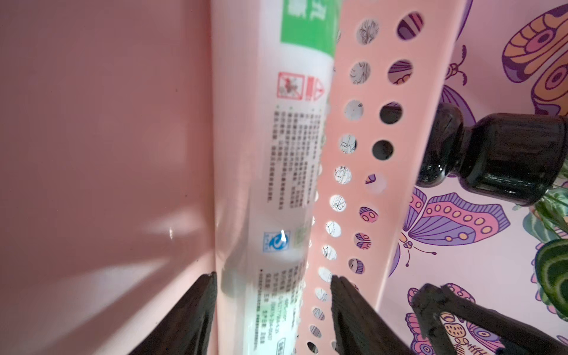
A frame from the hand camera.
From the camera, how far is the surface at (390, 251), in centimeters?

About 9.2 cm

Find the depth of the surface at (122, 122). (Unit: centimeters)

About 6.1 cm

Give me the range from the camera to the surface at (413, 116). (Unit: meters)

About 0.078 m

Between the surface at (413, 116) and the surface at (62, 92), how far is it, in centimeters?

About 11.1 cm

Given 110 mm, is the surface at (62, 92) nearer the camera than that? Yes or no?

Yes

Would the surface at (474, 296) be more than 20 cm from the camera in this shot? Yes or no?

Yes

